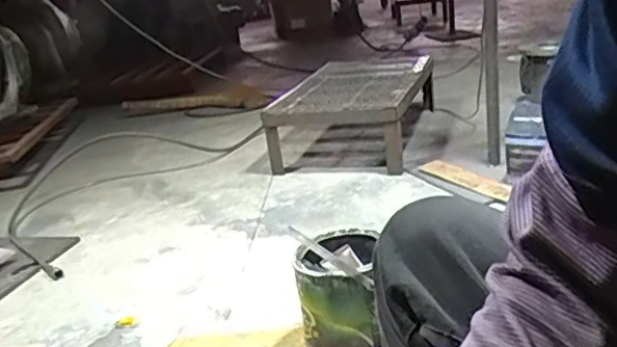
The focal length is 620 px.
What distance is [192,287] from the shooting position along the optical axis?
1200mm

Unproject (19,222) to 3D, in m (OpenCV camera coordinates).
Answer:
(-0.741, 0.126, 1.597)

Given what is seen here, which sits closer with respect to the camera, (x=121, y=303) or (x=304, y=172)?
(x=121, y=303)

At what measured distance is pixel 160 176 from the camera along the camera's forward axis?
192.1 centimetres

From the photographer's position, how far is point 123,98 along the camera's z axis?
2628 millimetres

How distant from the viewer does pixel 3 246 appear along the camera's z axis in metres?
1.461

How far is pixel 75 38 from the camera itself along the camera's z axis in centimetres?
250.2

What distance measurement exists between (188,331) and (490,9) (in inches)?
40.11

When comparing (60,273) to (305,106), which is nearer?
(60,273)

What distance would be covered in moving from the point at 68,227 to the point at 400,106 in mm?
929

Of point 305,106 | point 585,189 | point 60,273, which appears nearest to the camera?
point 585,189

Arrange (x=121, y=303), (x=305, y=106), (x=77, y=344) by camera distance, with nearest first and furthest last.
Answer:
1. (x=77, y=344)
2. (x=121, y=303)
3. (x=305, y=106)

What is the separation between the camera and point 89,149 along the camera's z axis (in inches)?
75.53

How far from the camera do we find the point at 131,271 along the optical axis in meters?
1.326

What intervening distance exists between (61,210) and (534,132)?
1.257m

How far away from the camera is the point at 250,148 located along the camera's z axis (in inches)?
80.98

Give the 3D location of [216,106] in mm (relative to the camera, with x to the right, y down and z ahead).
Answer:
(-366, -267, 2487)

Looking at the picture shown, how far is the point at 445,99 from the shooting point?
88.67 inches

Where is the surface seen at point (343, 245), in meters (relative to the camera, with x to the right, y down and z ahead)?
(0.056, 0.116, 1.006)

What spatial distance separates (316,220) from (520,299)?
1.209m

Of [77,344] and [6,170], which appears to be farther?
[6,170]

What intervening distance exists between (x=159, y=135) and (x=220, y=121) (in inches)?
10.70

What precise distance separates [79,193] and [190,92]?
876 millimetres
